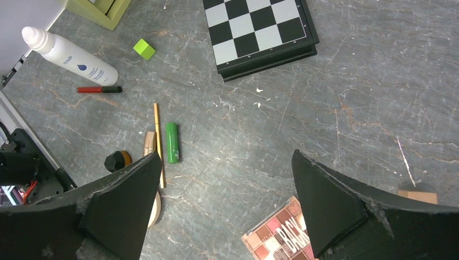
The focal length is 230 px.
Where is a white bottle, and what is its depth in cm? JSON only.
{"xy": [50, 44], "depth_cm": 34.0}
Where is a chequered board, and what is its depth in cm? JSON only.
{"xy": [254, 25], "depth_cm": 36.9}
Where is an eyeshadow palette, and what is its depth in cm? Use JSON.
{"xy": [276, 240], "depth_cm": 33.2}
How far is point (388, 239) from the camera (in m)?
0.061
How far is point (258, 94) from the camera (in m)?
0.386
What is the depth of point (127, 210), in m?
0.100
